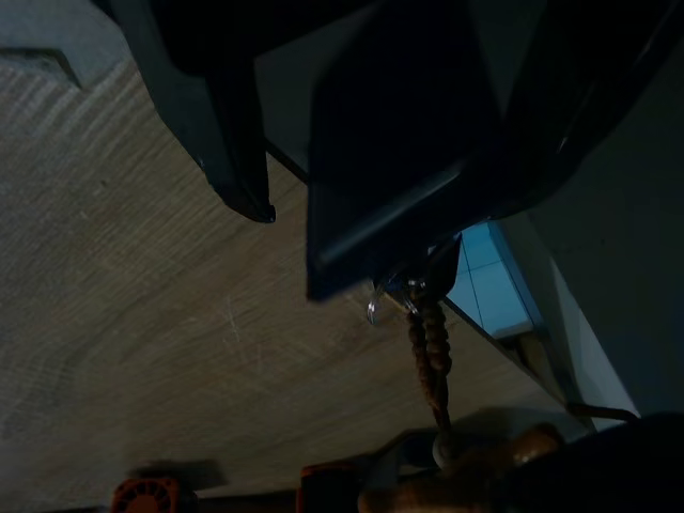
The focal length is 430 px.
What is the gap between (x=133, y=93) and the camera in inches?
5.13

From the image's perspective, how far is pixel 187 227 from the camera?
174 millimetres

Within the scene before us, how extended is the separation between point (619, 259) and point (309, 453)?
12.61 inches

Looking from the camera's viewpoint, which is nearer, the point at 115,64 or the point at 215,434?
the point at 115,64

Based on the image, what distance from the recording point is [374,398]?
330mm

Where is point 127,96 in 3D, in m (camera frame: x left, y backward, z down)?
(0.067, -0.131, -0.052)

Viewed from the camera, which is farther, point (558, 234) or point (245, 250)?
point (558, 234)

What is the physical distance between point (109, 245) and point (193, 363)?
108 millimetres

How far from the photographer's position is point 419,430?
395mm

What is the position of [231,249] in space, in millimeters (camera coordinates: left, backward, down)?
(50, -187, -7)

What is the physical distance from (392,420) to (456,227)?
31.0 cm

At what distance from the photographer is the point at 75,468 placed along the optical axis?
0.37 m

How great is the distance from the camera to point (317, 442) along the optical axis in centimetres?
38.9

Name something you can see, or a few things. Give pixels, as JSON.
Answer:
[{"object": "braided cord", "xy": [430, 358]}, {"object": "metal ring", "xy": [374, 310]}]

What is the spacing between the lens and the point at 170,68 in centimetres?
6.2

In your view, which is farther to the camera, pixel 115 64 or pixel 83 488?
pixel 83 488

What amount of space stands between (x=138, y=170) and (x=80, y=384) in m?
0.18

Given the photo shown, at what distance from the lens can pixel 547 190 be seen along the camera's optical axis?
8.5cm
